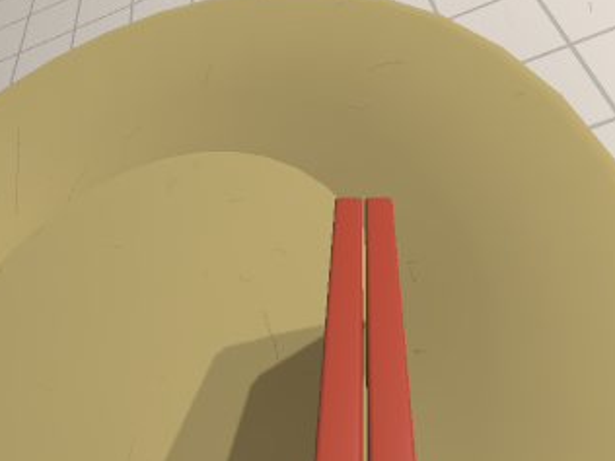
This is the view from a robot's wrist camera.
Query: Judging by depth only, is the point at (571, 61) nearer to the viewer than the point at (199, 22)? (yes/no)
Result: Yes
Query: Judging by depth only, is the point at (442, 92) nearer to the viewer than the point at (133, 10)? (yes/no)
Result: Yes
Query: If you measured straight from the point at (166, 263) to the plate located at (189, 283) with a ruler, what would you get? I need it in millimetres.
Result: 11 mm
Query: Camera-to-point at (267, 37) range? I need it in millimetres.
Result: 167 mm
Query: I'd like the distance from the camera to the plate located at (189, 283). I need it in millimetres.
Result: 148 mm
